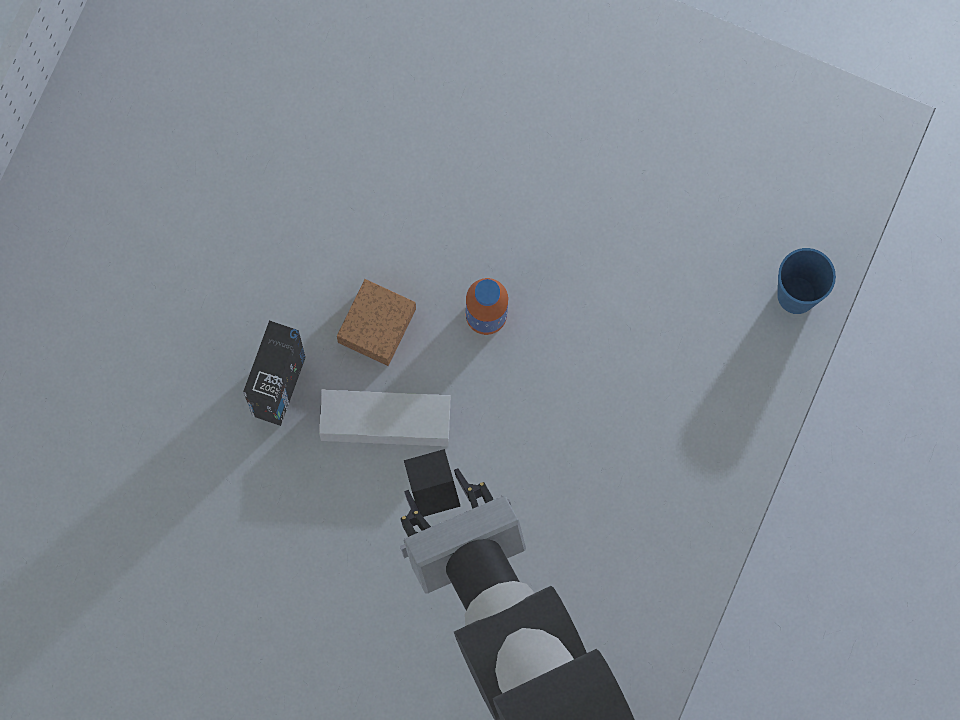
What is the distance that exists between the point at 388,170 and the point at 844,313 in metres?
0.591

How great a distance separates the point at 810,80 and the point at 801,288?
268mm

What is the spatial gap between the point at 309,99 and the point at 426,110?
0.147 m

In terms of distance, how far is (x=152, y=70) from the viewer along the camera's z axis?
145.73 inches

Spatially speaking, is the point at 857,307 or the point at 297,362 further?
the point at 857,307

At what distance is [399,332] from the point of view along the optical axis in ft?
11.797

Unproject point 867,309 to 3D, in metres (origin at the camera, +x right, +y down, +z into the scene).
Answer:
(0.594, -0.077, 4.541)

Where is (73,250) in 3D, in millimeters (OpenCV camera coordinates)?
(-502, -135, 3657)

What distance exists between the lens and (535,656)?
3.093 m

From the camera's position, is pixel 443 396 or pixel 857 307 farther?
pixel 857 307

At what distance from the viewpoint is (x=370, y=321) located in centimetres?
359.8

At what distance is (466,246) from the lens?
3.662 metres

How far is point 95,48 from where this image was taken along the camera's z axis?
3.706 m

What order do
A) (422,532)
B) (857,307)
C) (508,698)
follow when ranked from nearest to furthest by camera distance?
(508,698) < (422,532) < (857,307)

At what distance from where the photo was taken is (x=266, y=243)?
12.009ft

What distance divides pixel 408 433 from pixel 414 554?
0.292 metres

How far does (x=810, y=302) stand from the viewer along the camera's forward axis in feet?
11.622
